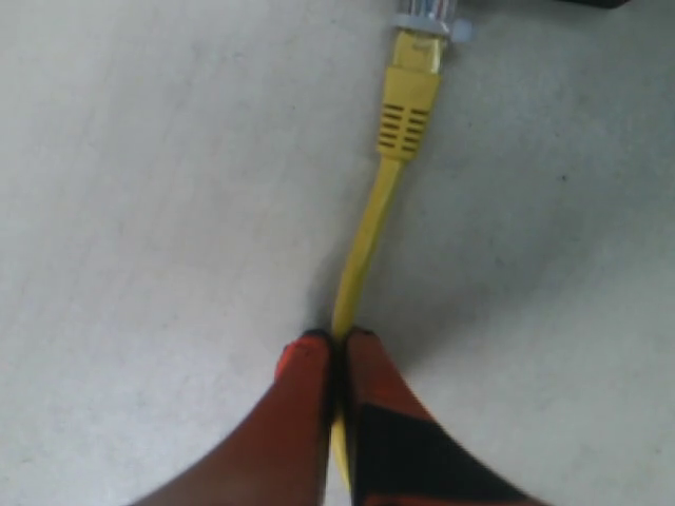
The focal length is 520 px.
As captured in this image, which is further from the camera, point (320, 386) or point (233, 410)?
point (233, 410)

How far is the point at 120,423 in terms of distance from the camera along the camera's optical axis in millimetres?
127

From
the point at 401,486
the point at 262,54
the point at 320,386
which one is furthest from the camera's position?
the point at 262,54

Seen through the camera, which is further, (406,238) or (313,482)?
(406,238)

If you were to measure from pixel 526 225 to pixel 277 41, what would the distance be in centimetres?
7.0

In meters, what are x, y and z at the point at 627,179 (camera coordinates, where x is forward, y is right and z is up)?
(0.119, 0.066, 0.011)

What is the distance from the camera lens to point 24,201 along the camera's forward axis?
121 mm

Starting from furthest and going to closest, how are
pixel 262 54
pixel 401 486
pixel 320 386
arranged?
pixel 262 54, pixel 320 386, pixel 401 486

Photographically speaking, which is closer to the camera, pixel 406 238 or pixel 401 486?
pixel 401 486

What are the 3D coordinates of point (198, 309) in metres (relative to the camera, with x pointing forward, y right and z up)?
(0.123, -0.032, -0.019)

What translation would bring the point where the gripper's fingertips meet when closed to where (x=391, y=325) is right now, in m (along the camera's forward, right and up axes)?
(0.004, 0.012, 0.009)

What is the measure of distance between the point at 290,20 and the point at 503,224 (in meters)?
0.066

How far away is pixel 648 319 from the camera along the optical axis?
123 millimetres

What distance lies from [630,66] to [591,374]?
7.1cm

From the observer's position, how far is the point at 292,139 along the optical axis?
118mm

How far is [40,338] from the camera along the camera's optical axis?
0.125 metres

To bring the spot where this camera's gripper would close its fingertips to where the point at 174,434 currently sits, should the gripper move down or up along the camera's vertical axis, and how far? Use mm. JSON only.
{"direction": "down", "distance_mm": 18}

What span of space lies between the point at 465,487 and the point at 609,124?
89 millimetres

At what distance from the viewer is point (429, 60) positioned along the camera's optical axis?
11.0 cm

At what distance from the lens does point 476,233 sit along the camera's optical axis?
4.74 inches

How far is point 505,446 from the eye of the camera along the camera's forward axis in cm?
12.7

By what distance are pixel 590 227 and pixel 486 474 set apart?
74 millimetres

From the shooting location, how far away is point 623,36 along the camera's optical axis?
0.115 metres

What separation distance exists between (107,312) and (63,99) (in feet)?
0.163

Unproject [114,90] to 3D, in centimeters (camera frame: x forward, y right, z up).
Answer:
(11.7, -5.0, 3.1)

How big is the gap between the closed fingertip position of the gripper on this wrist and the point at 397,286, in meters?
0.023

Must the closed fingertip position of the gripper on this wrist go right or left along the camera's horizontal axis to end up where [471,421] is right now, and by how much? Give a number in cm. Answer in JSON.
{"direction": "right", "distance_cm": 3.1}
